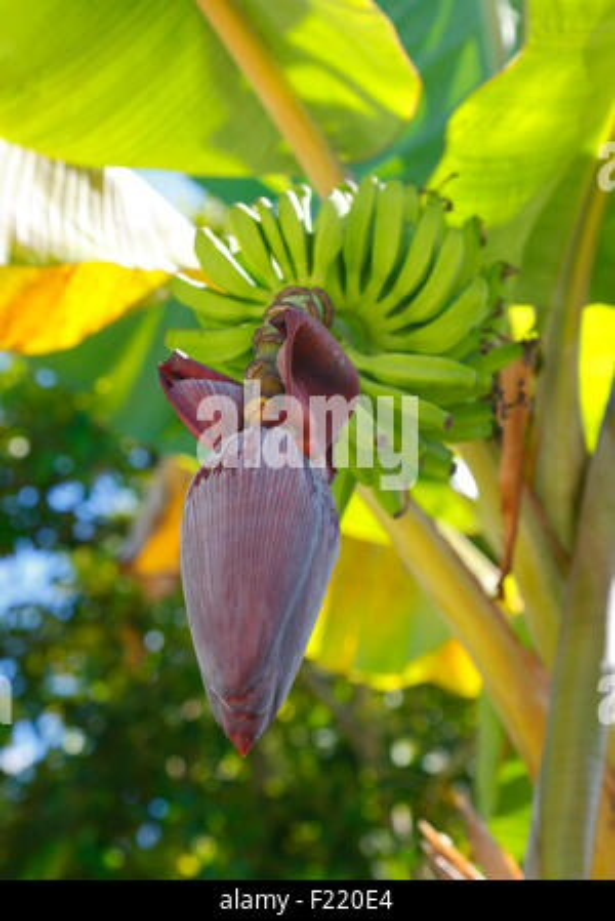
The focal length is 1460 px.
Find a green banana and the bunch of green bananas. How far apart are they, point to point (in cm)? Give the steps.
Green banana: pixel (417, 372), depth ≈ 121.4 cm
Bunch of green bananas: pixel (372, 296), depth ≈ 128.7 cm
Gap across the image ≈ 7.9 cm
Depth gap = 128.7 − 121.4 = 7.3 cm
Distance = √(gap across the image² + depth gap²) = √(7.9² + 7.3²) = 10.8 cm
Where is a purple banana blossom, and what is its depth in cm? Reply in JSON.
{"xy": [259, 526], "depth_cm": 95.1}
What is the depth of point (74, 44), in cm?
149.4
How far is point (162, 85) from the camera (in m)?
1.57
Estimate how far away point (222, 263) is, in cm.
129.7
